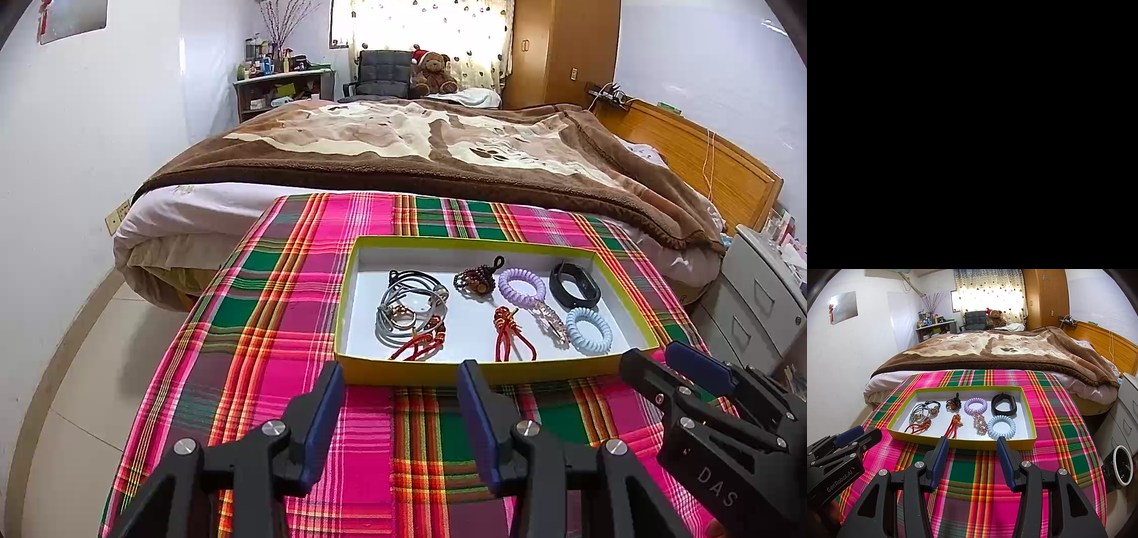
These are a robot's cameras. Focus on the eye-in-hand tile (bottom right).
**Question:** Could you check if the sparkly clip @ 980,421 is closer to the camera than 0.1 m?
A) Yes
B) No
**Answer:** B)

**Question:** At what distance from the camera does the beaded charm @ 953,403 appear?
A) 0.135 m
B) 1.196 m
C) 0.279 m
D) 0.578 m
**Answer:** C)

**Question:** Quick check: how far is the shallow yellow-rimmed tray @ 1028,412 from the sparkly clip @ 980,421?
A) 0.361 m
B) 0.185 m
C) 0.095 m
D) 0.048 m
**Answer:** C)

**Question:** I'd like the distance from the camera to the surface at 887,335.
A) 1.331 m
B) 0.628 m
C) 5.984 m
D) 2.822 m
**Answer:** A)

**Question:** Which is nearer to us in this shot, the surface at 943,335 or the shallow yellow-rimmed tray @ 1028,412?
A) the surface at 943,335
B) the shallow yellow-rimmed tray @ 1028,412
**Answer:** B)

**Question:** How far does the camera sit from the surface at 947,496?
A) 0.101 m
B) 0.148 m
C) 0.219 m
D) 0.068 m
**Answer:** B)

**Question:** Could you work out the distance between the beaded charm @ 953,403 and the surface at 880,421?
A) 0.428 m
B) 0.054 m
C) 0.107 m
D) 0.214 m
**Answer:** D)

